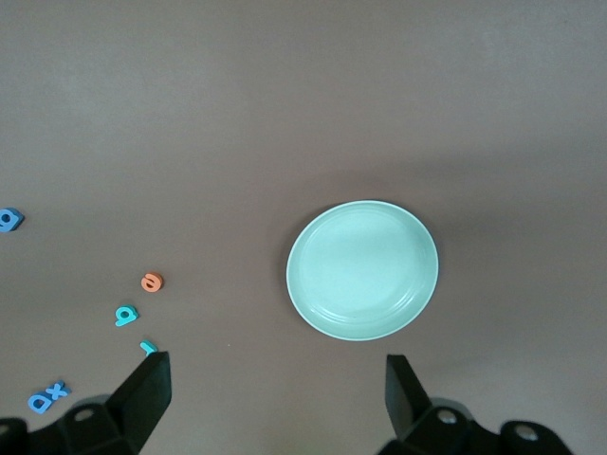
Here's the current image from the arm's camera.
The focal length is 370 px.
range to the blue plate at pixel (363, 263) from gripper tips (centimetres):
34.2
